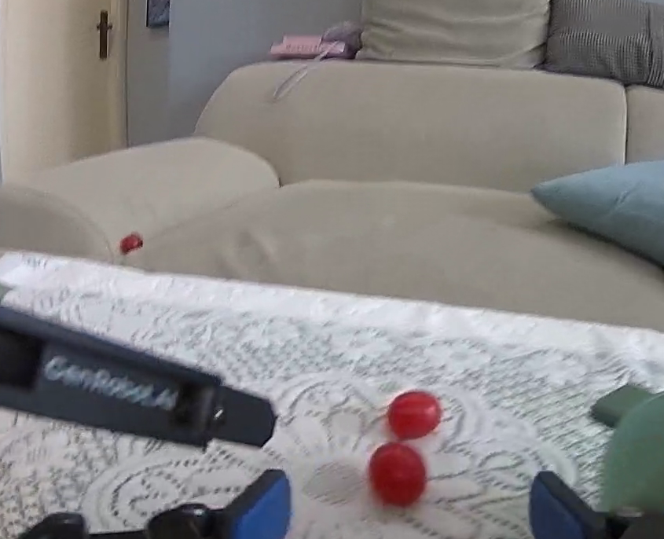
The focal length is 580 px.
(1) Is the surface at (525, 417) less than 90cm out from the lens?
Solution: Yes.
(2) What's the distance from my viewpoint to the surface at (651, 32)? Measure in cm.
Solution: The surface at (651, 32) sits about 112.0cm away.
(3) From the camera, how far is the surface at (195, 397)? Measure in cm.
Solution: The surface at (195, 397) sits about 14.2cm away.
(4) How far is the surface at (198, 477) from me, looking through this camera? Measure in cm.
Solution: Roughly 30.0cm from the viewpoint.
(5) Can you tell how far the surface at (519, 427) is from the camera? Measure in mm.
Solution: It's about 341mm away.
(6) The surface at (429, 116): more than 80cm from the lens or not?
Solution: Yes.
